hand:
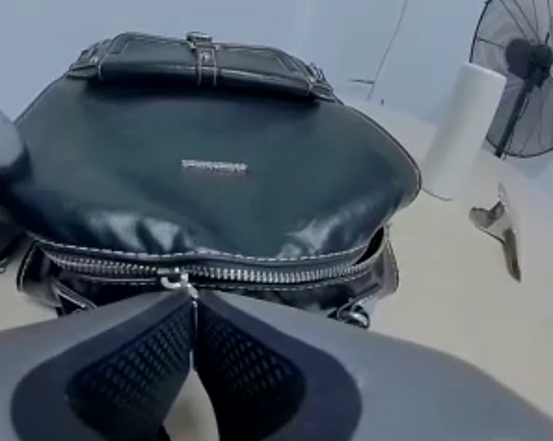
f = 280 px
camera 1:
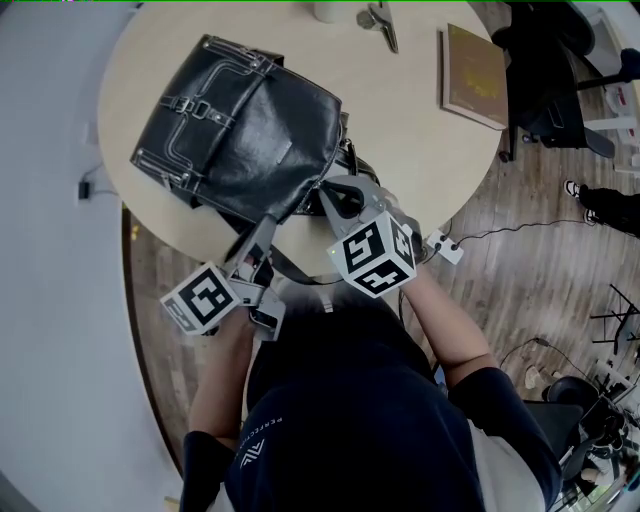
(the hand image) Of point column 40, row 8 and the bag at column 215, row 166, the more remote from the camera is point column 40, row 8.
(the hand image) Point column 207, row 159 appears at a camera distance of 15 cm.
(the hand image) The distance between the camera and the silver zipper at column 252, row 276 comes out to 13 cm.
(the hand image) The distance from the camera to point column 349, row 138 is 19 cm.
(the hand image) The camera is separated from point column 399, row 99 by 144 cm.
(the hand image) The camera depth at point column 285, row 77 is 23 cm.
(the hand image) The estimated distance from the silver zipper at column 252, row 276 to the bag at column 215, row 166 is 6 cm.
